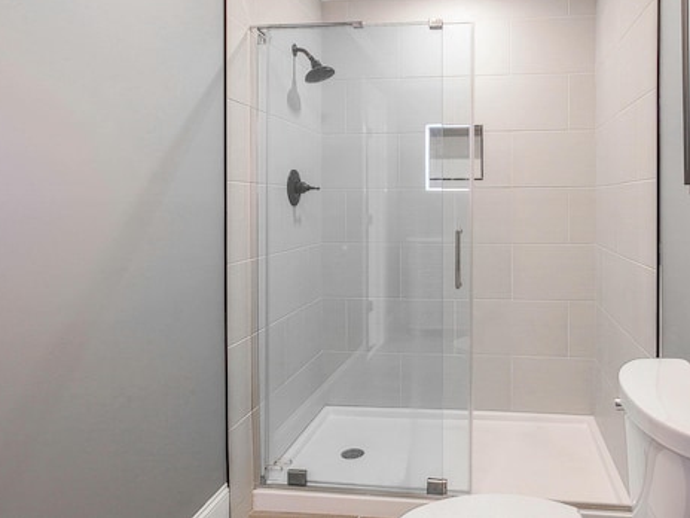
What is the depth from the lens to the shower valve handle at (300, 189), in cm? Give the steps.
Opposite edges: (291, 169), (318, 190)
Physical size across the line of sight ≈ 14.8 cm
Size in the image = √((318 − 291)² + (190 − 169)²) = 34 px
Focal length ≈ 490 px
Depth = focal length × physical size / size in the image = 490 × 14.8 / 34 = 213.3 cm
